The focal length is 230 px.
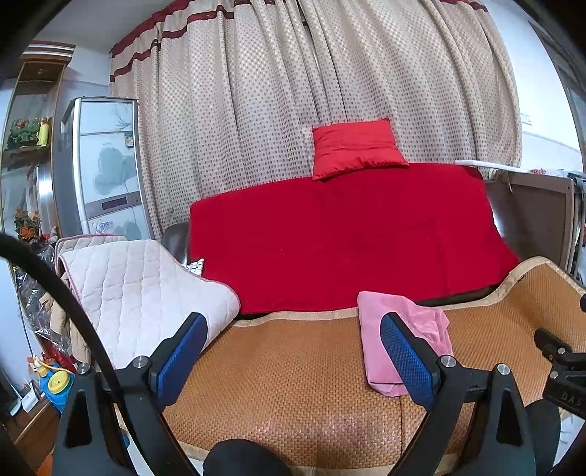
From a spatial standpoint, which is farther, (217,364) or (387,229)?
(387,229)

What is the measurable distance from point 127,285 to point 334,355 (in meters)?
0.71

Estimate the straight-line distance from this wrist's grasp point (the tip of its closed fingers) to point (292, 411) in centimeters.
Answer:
35.8

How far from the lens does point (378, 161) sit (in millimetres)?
766

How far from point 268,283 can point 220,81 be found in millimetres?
1097

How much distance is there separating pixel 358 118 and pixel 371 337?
1.02 metres

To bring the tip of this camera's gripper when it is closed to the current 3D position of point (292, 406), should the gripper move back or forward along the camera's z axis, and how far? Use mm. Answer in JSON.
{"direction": "forward", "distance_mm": 236}

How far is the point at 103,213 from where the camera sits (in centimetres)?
87.6

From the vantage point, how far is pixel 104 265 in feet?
1.94

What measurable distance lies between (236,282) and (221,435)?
0.58 metres

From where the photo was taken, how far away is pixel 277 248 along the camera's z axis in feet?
2.78

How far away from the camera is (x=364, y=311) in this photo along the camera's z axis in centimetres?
52.3

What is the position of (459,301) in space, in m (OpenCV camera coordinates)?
(0.549, 0.167, 0.571)

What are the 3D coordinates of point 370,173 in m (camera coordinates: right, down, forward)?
(0.300, -0.293, 0.785)

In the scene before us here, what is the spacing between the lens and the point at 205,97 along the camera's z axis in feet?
3.15

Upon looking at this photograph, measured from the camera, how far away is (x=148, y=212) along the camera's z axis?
3.946 ft

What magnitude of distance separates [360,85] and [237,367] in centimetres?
132.2

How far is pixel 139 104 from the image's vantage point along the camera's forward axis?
1.00 meters

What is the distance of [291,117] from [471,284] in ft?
3.39

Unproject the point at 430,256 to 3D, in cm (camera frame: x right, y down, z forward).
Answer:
(46.5, 1.9, 65.0)

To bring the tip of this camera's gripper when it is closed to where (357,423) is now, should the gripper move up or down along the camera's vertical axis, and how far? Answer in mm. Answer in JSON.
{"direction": "down", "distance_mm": 278}

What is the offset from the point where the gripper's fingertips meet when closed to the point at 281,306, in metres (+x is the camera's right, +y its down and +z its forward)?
(-0.037, 0.155, 0.619)

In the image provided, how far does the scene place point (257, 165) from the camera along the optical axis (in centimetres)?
106.6

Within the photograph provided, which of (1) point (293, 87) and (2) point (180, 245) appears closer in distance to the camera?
(1) point (293, 87)

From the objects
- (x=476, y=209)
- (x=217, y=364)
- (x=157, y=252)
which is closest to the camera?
(x=217, y=364)

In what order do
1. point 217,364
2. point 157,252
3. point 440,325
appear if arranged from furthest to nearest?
point 157,252 > point 217,364 > point 440,325
